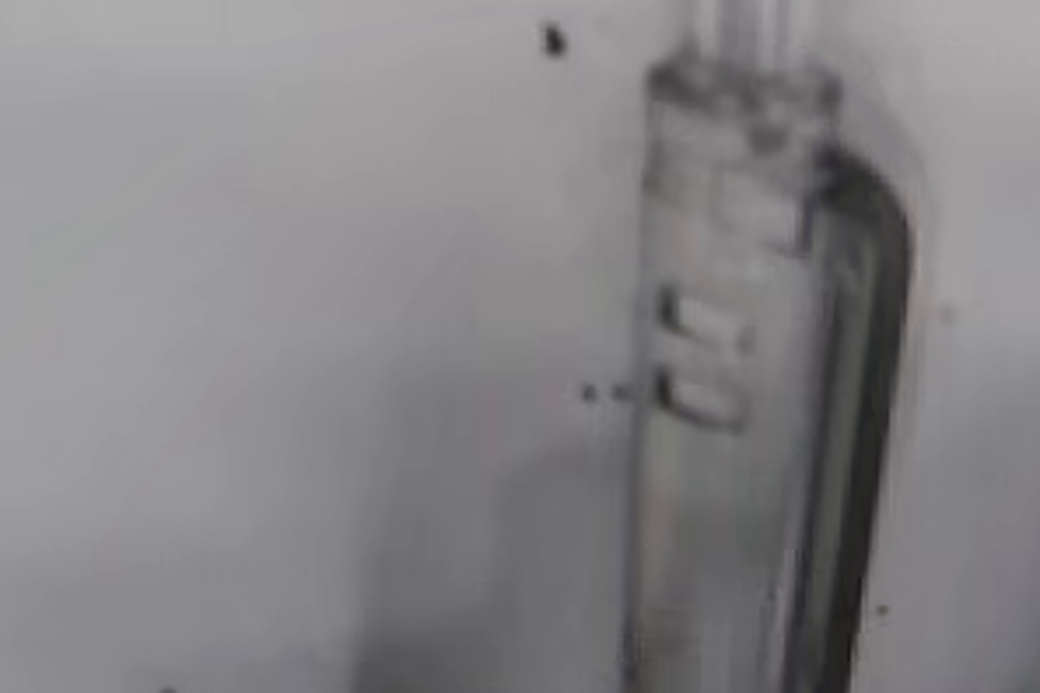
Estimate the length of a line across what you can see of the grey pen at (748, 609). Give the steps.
True size ~ 1.5 cm
Opposite edges: (629, 603), (860, 615)
Apparent size = sqrt((860 - 629)**2 + (615 - 603)**2) = 231 px
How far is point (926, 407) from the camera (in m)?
0.107
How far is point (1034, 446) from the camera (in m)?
0.108
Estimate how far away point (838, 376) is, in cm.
9.8
